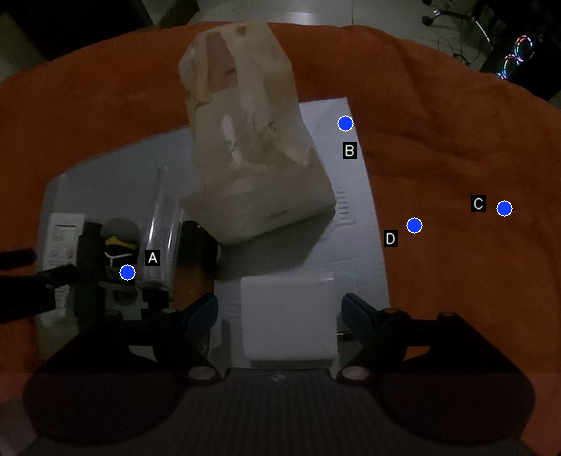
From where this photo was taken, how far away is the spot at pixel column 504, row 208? Around 22.8 cm.
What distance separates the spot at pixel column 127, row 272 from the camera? Approximately 18.9 cm.
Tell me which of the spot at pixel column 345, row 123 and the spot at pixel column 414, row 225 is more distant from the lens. The spot at pixel column 414, row 225 sits farther back.
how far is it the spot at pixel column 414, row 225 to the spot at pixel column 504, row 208 Roughly 13.8 cm in a straight line.
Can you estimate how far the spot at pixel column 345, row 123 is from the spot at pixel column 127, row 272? It's about 22.5 cm.
